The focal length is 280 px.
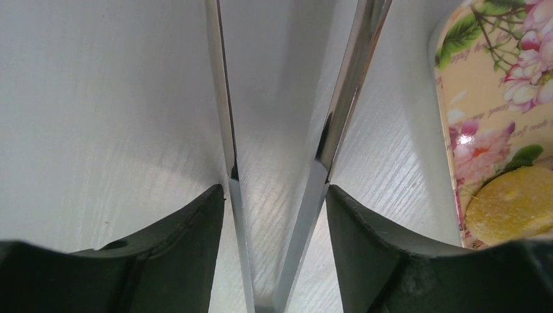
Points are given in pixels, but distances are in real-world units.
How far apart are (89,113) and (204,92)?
2.14 inches

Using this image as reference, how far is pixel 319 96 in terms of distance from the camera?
0.445 feet

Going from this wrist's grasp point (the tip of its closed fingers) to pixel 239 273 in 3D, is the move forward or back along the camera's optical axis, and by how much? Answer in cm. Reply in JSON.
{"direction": "forward", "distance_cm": 3.8}

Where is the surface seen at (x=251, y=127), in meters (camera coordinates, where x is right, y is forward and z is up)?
(-0.013, 0.140, 0.015)

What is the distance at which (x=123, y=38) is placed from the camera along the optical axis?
4.58 inches

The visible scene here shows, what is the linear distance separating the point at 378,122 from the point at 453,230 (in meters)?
0.102

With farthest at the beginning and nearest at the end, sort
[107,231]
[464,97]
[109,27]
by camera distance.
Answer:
[107,231], [464,97], [109,27]

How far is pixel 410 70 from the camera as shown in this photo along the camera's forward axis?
5.22 inches

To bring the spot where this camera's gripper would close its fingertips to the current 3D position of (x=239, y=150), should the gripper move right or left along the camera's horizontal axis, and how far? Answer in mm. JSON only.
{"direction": "left", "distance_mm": 18}

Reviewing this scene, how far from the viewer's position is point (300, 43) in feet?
0.405

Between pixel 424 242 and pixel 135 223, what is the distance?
14.9cm

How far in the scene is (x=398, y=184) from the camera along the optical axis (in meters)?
0.164

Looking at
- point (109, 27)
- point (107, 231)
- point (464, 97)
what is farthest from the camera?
point (107, 231)

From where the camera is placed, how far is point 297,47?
12.4 centimetres

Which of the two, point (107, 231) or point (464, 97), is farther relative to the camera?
point (107, 231)

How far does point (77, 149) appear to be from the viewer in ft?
0.448

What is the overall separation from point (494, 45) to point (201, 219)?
0.490 ft

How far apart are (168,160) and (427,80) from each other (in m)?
0.135

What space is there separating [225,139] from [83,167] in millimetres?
74

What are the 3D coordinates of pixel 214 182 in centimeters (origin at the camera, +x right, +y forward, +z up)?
(-3.5, 15.2, -1.3)

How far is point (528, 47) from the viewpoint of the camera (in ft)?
0.423

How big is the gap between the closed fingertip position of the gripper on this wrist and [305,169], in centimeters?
2.1

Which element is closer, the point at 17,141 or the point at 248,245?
the point at 17,141

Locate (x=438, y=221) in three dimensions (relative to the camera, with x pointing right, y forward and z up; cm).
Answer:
(10.4, 18.1, -4.2)

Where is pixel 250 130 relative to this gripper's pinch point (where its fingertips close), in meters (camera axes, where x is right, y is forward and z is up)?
(-0.012, -0.009, 0.031)

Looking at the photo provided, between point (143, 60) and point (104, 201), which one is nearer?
point (143, 60)

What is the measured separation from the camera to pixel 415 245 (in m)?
0.071
